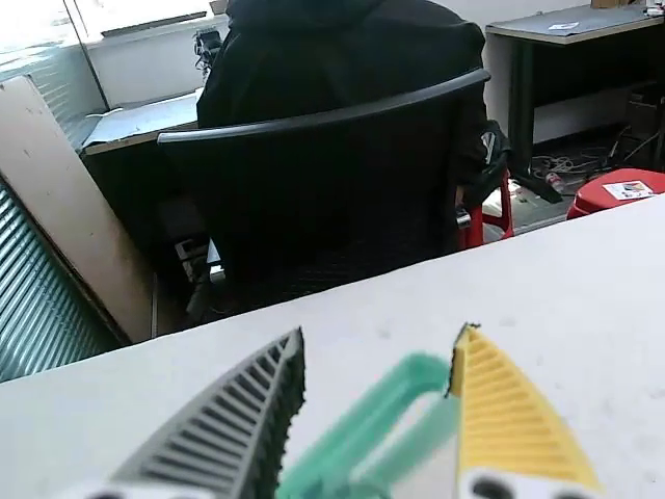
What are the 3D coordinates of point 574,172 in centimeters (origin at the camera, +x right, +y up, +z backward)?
(103.5, 33.7, -202.6)

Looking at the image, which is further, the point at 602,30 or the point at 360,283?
the point at 602,30

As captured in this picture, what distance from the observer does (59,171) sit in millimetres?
1084

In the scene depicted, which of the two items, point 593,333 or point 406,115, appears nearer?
point 593,333

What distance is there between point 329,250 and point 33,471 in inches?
18.95

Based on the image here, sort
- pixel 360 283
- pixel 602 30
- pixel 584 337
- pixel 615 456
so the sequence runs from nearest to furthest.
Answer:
1. pixel 615 456
2. pixel 584 337
3. pixel 360 283
4. pixel 602 30

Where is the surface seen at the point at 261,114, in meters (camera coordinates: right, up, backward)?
(-0.117, 0.220, -0.764)

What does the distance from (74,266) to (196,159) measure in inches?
22.20

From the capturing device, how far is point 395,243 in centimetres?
77.7

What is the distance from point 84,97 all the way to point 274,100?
1.139m

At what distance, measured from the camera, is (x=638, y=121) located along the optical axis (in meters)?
1.979

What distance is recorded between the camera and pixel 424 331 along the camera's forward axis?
18.31 inches

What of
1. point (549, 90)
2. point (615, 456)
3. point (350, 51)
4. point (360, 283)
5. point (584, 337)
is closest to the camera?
point (615, 456)

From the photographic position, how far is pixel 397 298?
1.691 ft

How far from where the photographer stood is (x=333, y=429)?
1.265 feet

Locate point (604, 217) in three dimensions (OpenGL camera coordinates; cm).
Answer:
(33.8, 4.1, -58.8)

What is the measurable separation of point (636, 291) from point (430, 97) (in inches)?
12.60

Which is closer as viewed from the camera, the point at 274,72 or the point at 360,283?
the point at 360,283

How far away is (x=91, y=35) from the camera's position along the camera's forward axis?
171.1 cm

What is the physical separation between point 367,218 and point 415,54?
260 millimetres

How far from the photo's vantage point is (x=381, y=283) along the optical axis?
0.543 meters

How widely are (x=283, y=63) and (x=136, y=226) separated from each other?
37.61 inches

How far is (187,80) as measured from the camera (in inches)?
71.26
